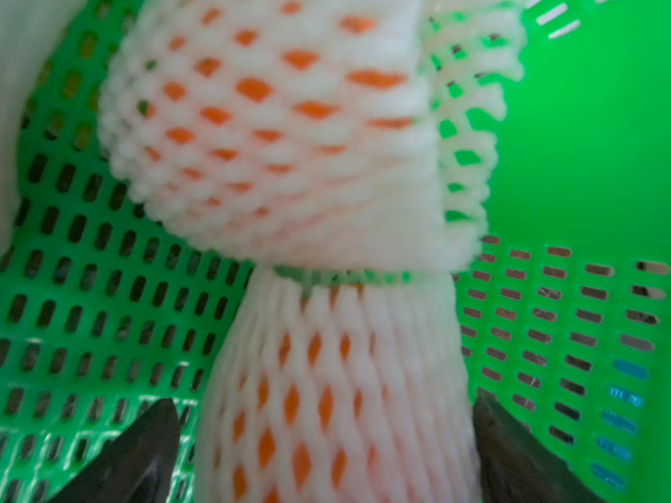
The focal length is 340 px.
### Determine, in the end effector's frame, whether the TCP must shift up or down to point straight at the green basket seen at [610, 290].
Up.

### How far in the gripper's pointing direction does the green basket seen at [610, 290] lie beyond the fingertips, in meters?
0.023 meters.

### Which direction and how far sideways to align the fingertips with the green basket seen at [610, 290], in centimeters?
Right by 9.0 centimeters.

